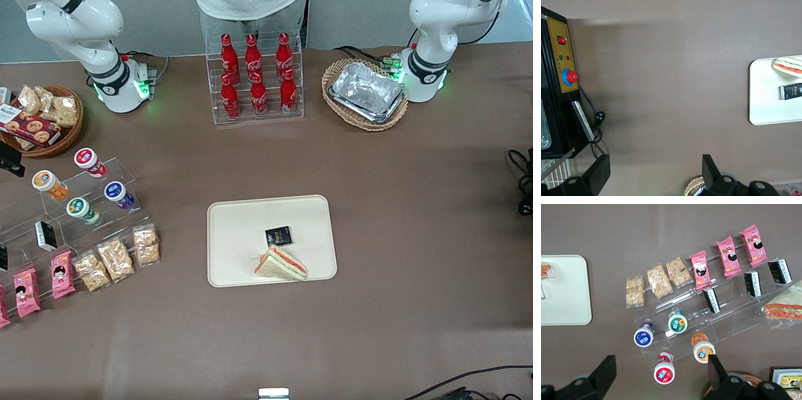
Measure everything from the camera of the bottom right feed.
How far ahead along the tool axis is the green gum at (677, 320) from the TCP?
roughly 29.3 cm

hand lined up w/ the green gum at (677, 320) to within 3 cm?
no

